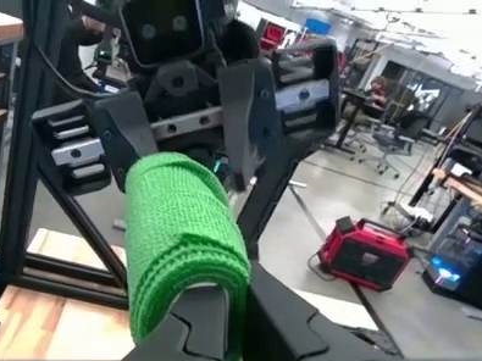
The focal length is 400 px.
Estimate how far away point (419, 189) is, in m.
4.218
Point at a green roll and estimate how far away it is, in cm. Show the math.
Pixel: (184, 245)
Edges: (128, 271), (249, 271)
Apparent size = 249 − 128 = 121 px
Physical size ≈ 3.0 cm
Distance from the camera = focal length × physical size / apparent size = 400 × 3.0 / 121 = 9.9 cm
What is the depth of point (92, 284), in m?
0.705
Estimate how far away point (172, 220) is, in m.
0.101
